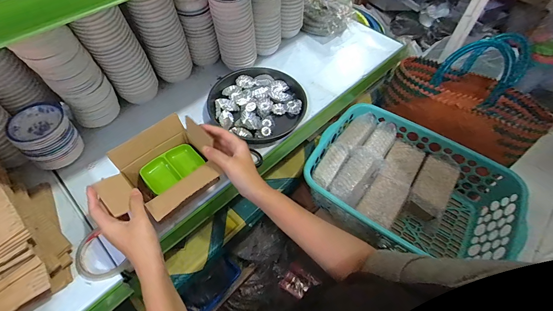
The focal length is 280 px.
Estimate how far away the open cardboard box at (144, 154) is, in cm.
46.7
